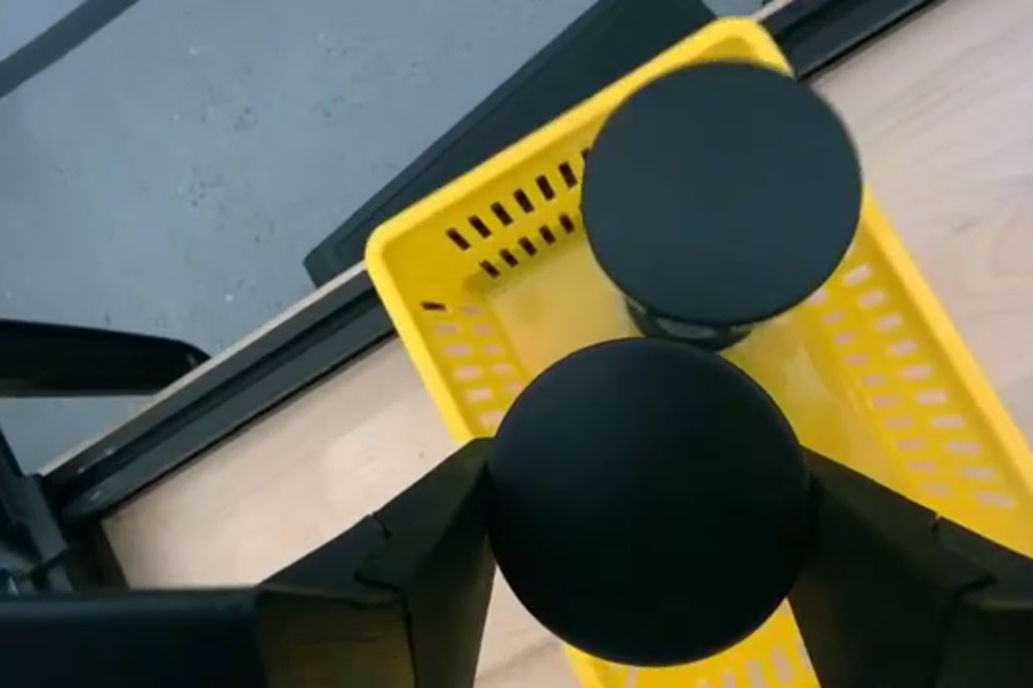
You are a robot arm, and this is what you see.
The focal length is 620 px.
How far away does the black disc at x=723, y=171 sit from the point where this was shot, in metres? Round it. About 0.10 m.
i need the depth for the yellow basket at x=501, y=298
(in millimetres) About 202 mm.
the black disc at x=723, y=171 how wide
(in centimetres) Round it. About 4 cm.
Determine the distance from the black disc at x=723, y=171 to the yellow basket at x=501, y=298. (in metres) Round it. About 0.11 m.
